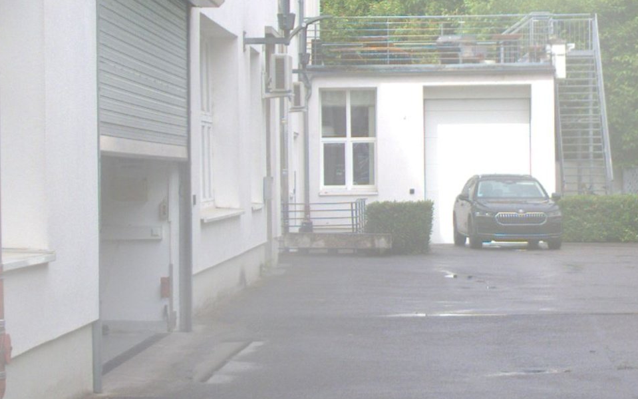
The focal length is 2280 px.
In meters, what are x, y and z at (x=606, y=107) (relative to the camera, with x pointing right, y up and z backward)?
(7.85, 2.49, -62.20)

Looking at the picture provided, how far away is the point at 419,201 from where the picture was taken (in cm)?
5171

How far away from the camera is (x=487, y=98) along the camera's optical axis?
5224 centimetres

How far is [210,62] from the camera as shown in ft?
74.7

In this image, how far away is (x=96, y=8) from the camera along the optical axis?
15.3m

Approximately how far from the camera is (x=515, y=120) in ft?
171

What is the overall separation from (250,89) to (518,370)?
33.6ft

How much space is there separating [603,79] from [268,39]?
111 ft

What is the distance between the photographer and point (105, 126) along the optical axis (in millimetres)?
15738

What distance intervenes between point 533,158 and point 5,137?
4129 centimetres

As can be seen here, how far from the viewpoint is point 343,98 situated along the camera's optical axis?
52319mm

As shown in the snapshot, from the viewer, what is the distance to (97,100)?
15323mm

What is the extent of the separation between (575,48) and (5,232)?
4088cm

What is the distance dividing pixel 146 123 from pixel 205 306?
15.8 feet

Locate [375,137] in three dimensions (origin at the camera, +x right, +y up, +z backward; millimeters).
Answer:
(1292, 1404, -52126)

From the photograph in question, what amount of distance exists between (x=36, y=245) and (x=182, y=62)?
6.63 meters

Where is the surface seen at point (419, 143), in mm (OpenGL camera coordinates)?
(2277, 1257, -51670)

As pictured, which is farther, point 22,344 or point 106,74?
point 106,74

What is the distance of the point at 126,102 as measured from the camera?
1672cm
